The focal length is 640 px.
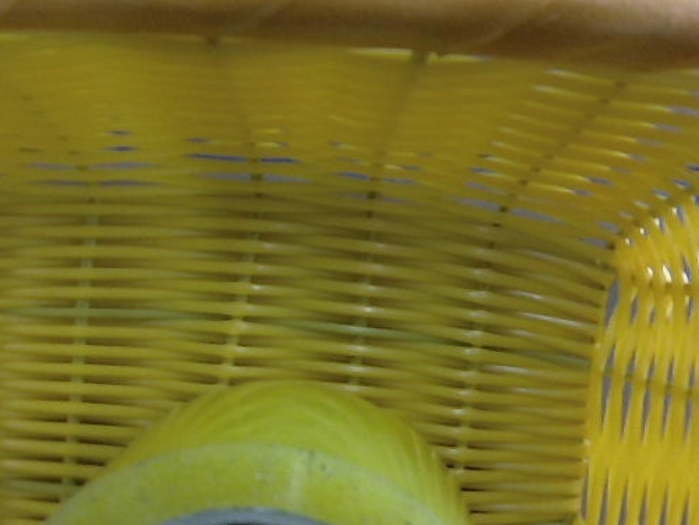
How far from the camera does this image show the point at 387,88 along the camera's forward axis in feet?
0.417

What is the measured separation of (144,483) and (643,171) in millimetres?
123

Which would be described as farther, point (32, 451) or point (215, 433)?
point (32, 451)

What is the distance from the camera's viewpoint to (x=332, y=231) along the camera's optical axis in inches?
6.61

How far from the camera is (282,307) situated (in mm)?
169

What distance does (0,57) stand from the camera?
12.3 centimetres

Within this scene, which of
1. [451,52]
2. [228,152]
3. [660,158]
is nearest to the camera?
[451,52]

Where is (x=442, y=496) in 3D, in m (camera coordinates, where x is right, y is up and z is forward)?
(0.020, -0.050, 0.137)

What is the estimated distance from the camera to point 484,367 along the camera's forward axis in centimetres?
16.8

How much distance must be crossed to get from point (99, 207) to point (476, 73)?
0.339 ft

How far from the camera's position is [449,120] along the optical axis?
136 mm

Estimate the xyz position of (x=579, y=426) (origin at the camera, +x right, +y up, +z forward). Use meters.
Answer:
(0.061, -0.043, 0.168)

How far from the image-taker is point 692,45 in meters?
0.110

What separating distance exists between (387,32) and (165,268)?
0.090 m

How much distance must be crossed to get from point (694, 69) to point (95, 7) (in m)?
0.105

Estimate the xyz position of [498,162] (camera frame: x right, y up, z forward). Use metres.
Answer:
(0.035, 0.023, 0.149)

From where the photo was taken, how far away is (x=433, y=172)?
156mm

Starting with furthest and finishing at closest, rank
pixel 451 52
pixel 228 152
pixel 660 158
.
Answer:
pixel 228 152, pixel 660 158, pixel 451 52

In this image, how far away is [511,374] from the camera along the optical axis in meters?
0.167

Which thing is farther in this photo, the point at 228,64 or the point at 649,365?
the point at 649,365

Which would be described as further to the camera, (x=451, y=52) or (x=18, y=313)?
(x=18, y=313)

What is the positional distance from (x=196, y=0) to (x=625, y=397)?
0.438 feet

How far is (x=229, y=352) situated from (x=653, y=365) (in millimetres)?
106
